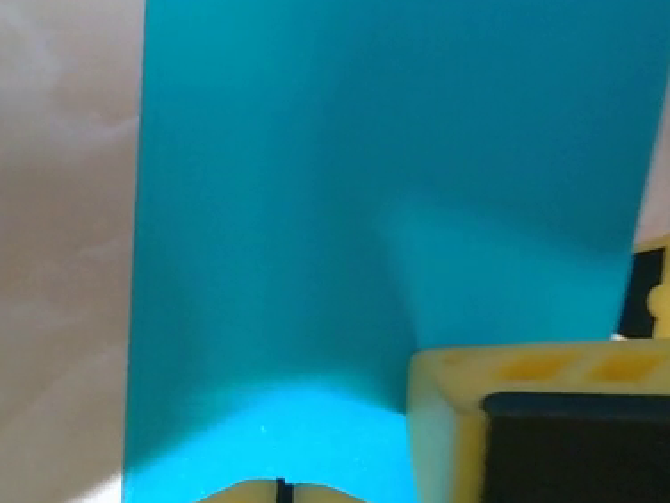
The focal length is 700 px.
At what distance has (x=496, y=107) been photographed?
0.401 feet

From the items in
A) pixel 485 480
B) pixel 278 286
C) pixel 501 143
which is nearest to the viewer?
pixel 485 480

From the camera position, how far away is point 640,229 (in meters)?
0.170

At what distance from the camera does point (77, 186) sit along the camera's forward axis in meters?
0.083

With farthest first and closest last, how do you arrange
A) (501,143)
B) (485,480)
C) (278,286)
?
(501,143) > (278,286) > (485,480)

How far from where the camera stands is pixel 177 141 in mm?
90

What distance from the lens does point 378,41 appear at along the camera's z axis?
0.104 meters

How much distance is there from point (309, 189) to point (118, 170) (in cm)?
2.9

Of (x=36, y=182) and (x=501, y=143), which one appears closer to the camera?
(x=36, y=182)

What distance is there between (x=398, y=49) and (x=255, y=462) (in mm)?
68

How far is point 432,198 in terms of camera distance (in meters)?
0.119

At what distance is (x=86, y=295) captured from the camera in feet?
0.288

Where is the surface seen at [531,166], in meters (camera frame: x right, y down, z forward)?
(0.036, -0.015, 0.131)

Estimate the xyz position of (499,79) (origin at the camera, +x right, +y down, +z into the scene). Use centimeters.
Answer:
(2.8, -2.9, 12.1)

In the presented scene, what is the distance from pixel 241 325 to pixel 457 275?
4.2 centimetres

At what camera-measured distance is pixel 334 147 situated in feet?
0.343

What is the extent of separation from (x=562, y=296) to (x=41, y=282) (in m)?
0.102

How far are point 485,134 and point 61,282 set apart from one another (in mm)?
74

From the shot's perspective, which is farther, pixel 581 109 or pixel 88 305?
pixel 581 109

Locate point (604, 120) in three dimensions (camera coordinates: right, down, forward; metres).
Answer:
(0.053, -0.026, 0.144)

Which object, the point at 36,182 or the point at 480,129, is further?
the point at 480,129

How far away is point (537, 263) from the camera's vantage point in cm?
13.8
